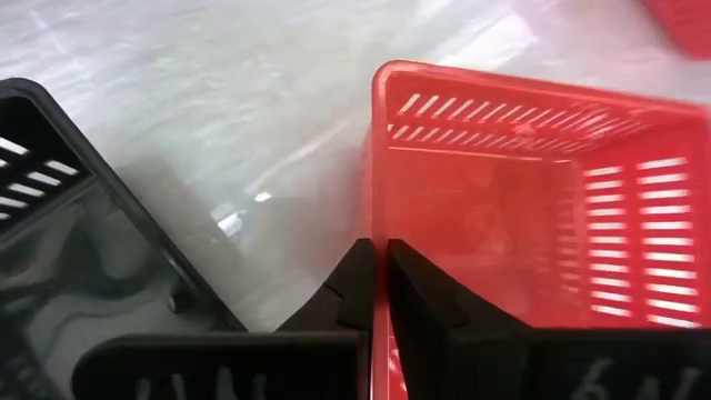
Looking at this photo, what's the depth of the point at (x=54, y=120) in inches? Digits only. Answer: 3.9
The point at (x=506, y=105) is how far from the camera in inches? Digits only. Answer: 5.3
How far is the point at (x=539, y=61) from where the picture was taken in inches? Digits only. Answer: 7.8
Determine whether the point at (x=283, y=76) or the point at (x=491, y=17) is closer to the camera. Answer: point at (x=283, y=76)
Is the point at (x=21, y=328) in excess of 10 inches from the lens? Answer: no
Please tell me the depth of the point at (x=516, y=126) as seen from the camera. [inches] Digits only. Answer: 6.1
